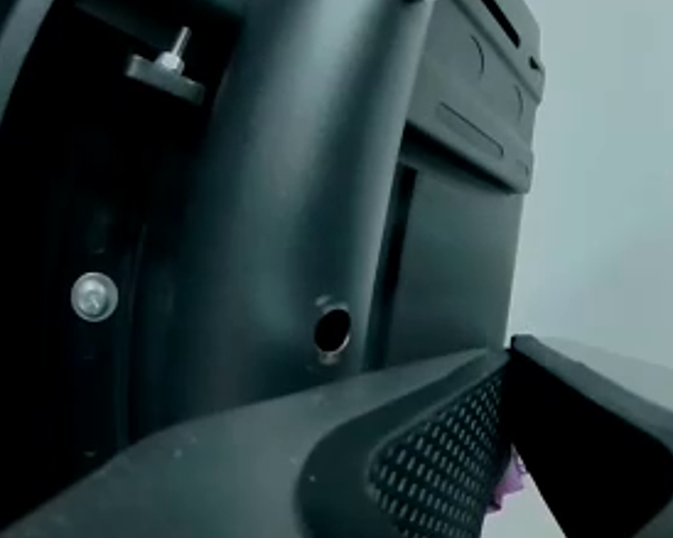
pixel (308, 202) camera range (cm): 10.2
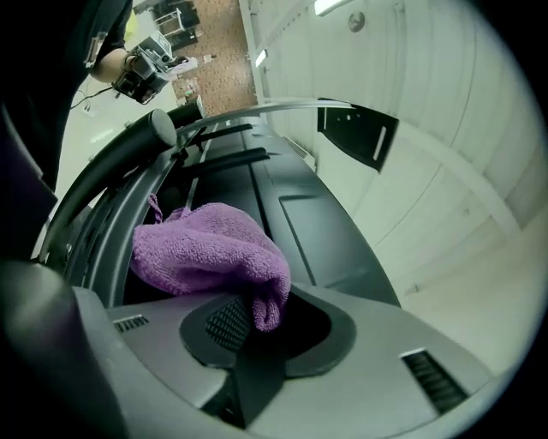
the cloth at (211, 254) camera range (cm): 7.8
